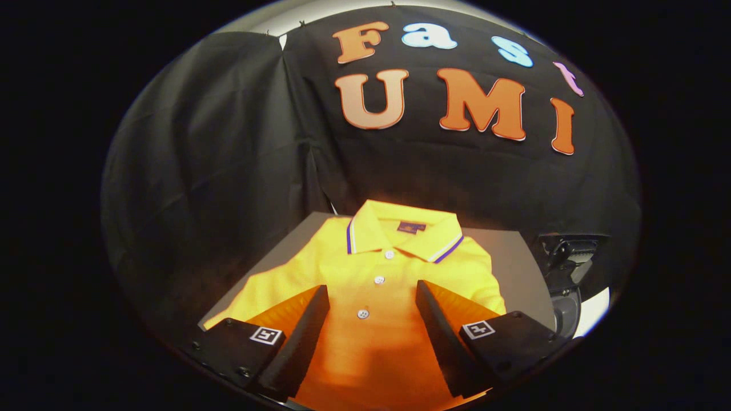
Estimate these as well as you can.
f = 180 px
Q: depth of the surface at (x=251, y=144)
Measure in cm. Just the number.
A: 58.6
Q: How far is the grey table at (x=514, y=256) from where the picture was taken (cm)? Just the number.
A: 22.9
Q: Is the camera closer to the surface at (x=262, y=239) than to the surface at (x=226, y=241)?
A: no
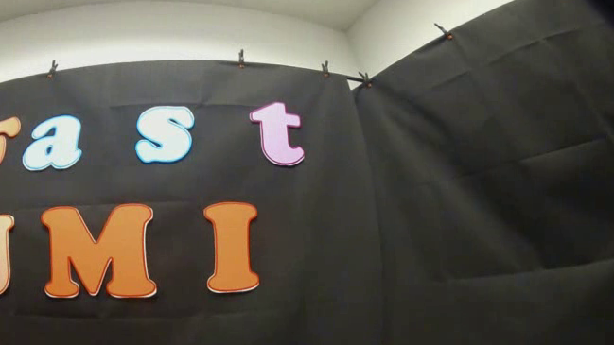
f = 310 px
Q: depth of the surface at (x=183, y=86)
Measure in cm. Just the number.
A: 113.4
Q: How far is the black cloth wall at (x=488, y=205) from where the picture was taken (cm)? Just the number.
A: 92.0
